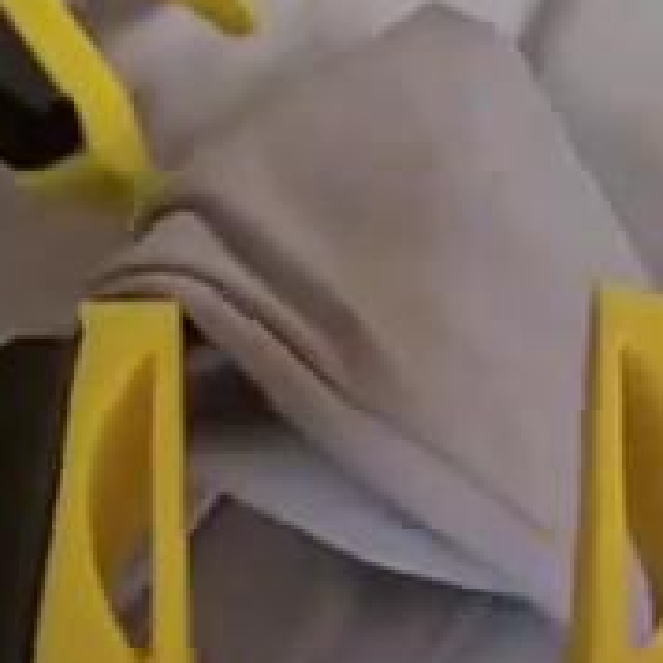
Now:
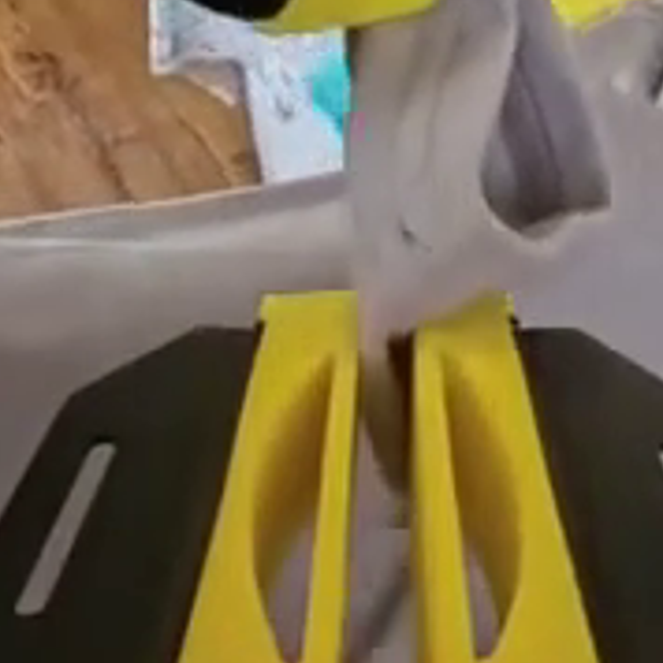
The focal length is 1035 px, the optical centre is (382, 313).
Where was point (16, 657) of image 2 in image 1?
on the gripper
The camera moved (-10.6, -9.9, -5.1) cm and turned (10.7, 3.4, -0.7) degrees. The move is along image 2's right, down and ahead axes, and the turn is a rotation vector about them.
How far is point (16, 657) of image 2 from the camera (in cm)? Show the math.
In image 1: it moves with the camera, so can't triangulate
Depth ≈ 7.4 cm
